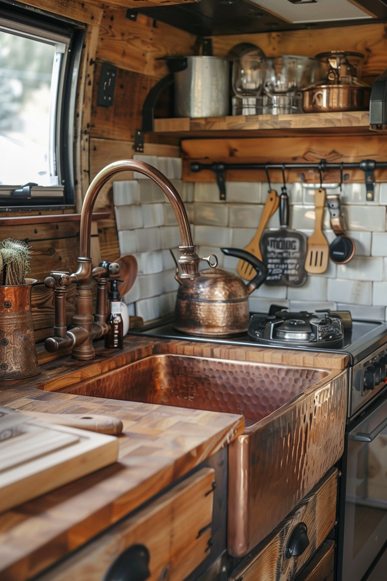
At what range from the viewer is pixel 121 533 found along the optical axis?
0.98m

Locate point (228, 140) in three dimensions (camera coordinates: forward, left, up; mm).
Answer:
(2854, -147, 626)

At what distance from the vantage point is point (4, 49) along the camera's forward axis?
1884 mm

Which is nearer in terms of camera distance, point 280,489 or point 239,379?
point 280,489

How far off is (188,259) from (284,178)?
1174 millimetres

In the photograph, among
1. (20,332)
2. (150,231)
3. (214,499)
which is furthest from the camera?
(150,231)

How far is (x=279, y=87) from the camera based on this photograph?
98.3 inches

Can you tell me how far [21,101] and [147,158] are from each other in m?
0.73

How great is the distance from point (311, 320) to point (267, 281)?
59cm

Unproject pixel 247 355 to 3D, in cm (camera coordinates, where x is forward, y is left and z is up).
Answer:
(212, -17, -20)

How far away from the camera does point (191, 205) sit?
2996 mm

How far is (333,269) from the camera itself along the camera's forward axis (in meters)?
2.77

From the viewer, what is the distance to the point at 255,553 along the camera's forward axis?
1506mm

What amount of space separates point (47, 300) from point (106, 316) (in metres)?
0.18

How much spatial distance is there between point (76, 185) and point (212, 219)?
2.92 ft

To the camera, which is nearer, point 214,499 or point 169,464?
point 169,464

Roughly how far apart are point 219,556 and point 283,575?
1.25 ft

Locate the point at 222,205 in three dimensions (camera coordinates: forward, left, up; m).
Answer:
(2.94, -0.12, 0.36)

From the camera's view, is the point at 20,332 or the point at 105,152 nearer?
the point at 20,332

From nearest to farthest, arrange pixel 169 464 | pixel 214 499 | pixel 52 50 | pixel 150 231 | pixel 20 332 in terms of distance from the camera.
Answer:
pixel 169 464, pixel 214 499, pixel 20 332, pixel 52 50, pixel 150 231

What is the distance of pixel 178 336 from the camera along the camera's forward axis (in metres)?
2.29

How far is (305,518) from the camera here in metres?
1.78

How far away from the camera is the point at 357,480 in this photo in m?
2.18
